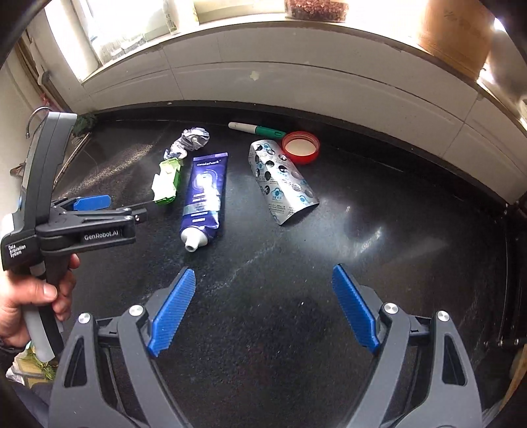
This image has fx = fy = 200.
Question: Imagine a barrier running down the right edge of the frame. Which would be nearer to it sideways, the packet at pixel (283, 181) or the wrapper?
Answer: the packet

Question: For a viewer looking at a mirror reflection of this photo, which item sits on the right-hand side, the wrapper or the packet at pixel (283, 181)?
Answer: the wrapper

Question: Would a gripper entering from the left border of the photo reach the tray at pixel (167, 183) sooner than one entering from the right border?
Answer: yes

